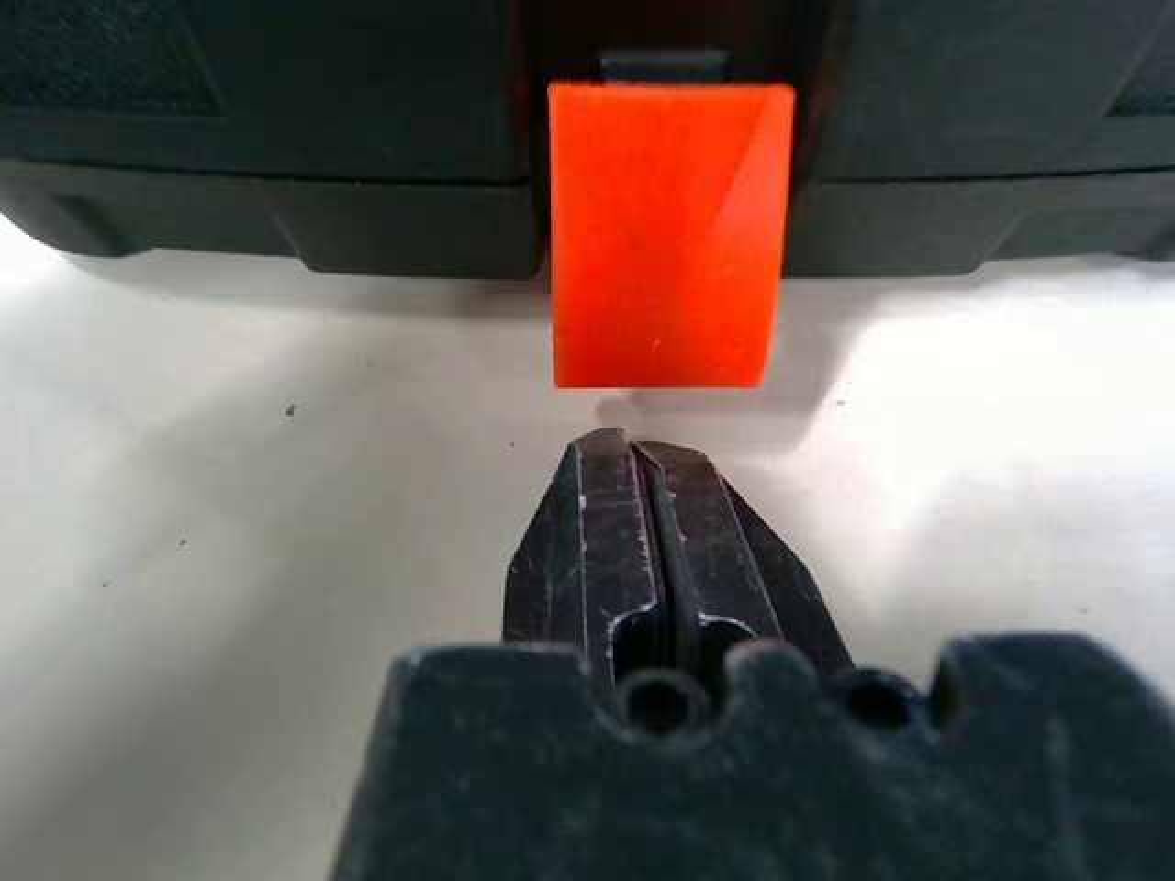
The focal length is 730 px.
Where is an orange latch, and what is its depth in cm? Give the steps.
Position in the image: (671, 230)
Endpoints: (671, 83), (671, 386)
Apparent size = 386 - 83 = 303 px
Actual size ≈ 3.4 cm
Distance from the camera = focal length * actual size / apparent size = 730 * 3.4 / 303 = 8.2 cm
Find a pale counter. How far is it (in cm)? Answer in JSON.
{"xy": [223, 553], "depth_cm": 10.3}
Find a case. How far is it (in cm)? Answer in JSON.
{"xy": [256, 184], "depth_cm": 9.7}
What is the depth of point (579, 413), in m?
0.110
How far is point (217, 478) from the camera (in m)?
0.108
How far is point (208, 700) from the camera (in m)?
0.093
